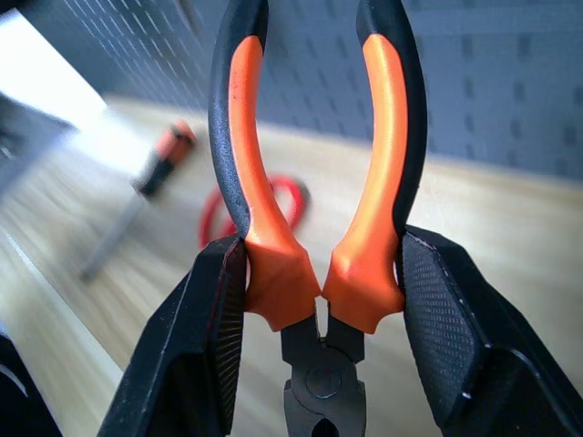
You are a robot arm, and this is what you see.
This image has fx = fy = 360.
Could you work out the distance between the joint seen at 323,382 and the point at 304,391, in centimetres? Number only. 0.5
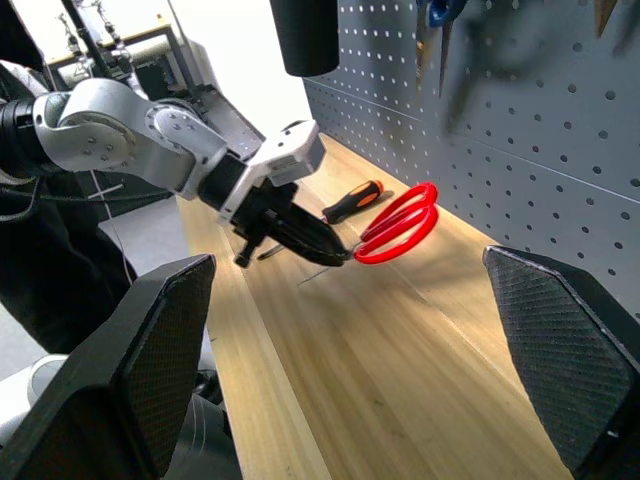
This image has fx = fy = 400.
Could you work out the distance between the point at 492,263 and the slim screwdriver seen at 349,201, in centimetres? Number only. 39.0
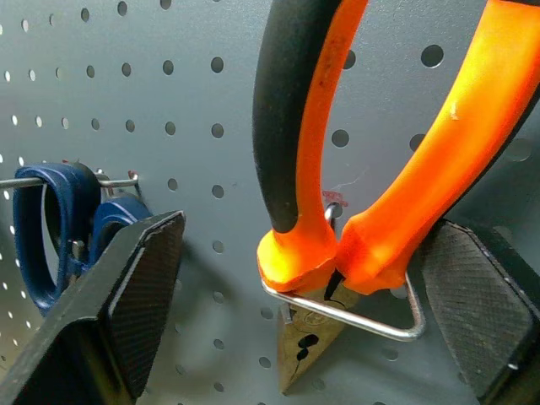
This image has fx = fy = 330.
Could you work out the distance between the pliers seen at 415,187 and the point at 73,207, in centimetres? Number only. 12.9
